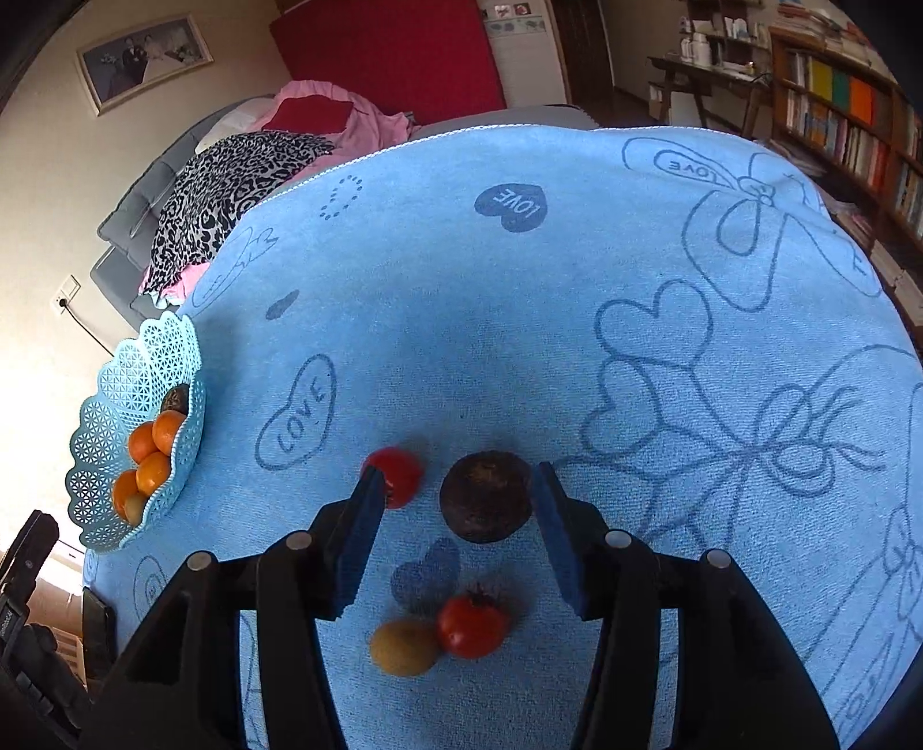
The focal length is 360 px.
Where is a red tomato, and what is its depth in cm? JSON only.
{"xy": [398, 464], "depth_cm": 15.2}
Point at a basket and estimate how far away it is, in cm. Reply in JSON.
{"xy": [158, 360], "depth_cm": 25.5}
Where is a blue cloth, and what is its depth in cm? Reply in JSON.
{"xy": [652, 313], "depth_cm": 18.0}
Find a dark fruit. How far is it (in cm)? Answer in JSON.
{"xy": [485, 503], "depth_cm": 13.0}
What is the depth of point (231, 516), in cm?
17.9
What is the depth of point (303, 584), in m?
0.063
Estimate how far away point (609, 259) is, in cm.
21.2
